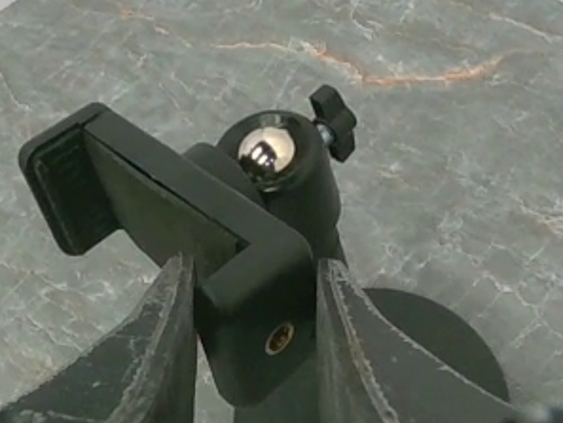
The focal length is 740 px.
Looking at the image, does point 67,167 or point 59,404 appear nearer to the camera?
point 59,404

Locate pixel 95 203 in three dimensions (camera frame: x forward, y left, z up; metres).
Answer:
(0.178, 0.045, 0.002)

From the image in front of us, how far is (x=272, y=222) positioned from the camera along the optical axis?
0.138 m

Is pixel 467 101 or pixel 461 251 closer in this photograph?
pixel 461 251

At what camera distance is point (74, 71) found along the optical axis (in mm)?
501

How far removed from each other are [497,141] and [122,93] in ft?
0.777

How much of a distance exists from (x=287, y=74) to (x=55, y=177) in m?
0.291

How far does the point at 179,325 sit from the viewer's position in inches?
4.33

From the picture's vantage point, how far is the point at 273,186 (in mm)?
166

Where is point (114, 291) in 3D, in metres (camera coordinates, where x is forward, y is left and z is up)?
(0.382, 0.086, -0.041)

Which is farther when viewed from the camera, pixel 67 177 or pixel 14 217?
pixel 14 217

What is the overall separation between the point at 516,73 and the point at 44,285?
27.9 cm

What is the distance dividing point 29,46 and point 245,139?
0.413 meters

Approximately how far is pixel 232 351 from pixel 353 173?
26.2 cm

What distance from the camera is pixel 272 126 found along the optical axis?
17.5 centimetres

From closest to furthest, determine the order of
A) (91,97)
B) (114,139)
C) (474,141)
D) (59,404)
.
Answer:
(59,404) < (114,139) < (474,141) < (91,97)

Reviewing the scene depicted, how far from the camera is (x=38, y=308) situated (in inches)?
15.29

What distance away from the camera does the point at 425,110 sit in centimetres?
40.1

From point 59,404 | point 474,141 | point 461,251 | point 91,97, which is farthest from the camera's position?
point 91,97

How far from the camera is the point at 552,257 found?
333 millimetres

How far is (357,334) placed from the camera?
105 mm

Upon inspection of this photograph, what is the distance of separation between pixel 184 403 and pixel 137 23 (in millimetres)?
445

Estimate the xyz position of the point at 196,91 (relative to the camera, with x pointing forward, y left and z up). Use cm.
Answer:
(45.7, 5.3, 7.4)
